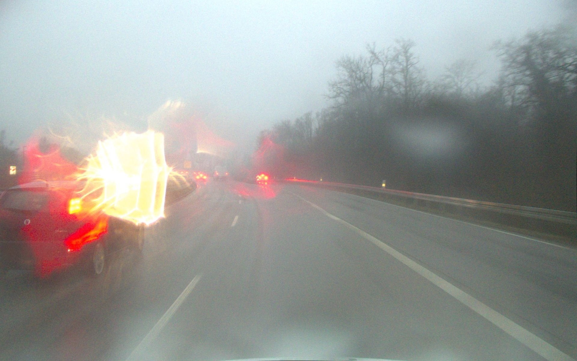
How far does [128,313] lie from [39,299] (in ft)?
3.46

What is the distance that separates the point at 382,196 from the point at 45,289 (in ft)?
96.7

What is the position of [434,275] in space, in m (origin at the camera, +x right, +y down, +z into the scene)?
(2.25, 1.49, 7.75)

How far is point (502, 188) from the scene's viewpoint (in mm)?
25088

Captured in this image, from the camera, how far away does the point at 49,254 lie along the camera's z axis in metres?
5.69

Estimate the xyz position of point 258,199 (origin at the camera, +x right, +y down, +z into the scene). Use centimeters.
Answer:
(-533, 320, 7390)

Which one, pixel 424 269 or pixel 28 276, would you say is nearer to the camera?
pixel 28 276

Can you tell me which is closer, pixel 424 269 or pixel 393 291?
pixel 393 291

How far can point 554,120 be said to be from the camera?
20.5 m

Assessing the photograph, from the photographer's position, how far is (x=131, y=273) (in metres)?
8.01

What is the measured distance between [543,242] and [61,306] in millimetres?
11329

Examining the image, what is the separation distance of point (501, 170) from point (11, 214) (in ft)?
81.2

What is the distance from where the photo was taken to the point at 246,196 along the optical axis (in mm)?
73740

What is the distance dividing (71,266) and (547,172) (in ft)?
63.9

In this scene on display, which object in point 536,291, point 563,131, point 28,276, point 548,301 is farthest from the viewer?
point 563,131

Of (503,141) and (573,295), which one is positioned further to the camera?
(503,141)

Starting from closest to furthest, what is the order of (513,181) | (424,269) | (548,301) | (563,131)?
(548,301)
(424,269)
(563,131)
(513,181)

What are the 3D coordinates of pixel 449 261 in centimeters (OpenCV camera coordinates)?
(292, 149, 908)

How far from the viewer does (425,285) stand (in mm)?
7132

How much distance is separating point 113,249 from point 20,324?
293cm

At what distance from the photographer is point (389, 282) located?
7.19 meters

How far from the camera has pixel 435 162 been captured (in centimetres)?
3394

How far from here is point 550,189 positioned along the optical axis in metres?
20.4
